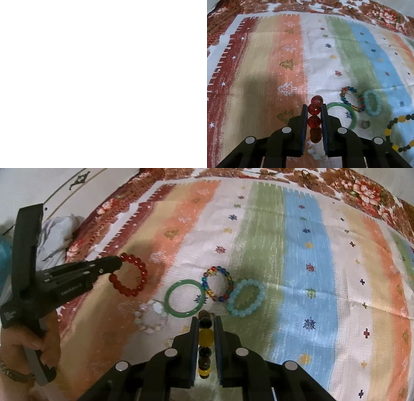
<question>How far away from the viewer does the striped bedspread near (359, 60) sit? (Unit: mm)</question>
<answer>~357 mm</answer>
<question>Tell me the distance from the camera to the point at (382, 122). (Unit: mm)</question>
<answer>~239 mm</answer>
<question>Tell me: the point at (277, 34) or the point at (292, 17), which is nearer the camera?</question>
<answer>The point at (277, 34)</answer>
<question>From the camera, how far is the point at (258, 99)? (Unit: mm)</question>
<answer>~235 mm</answer>
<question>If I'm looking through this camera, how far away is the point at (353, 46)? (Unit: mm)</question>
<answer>~397 mm</answer>
